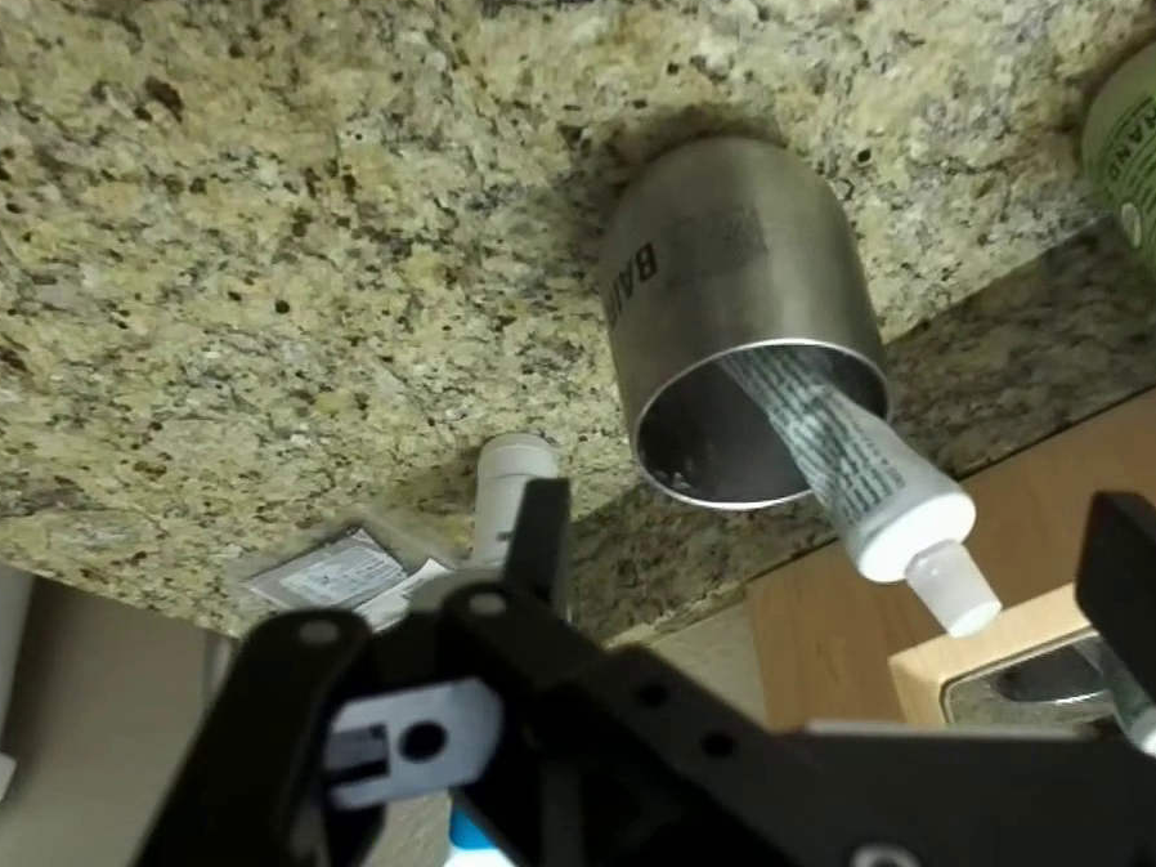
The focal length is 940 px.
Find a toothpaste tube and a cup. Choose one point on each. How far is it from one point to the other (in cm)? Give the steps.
Toothpaste tube: at (867, 481), depth ≈ 26.6 cm
Cup: at (738, 263), depth ≈ 27.9 cm
Gap in the image plane ≈ 7.2 cm
Depth gap = 27.9 - 26.6 = 1.3 cm
Distance = √(gap in the image plane² + depth gap²) = √(7.2² + 1.3²) = 7.3 cm
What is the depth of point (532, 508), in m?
0.144
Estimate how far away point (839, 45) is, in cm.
30.4
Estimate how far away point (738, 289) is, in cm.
27.5
